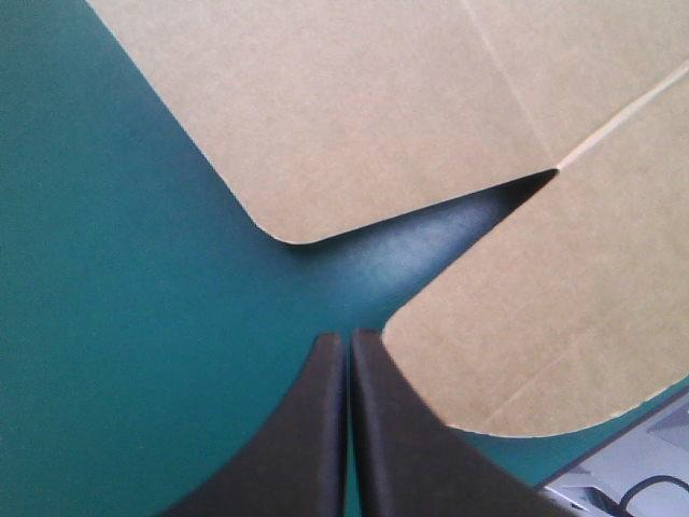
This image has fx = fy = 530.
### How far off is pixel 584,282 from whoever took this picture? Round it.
0.22 m.

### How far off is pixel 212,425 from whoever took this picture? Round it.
0.22 m.

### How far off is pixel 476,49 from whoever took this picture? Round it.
0.23 m.

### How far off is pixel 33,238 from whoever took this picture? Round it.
0.23 m.

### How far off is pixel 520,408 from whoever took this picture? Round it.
0.21 m.

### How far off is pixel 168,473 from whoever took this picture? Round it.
0.22 m.

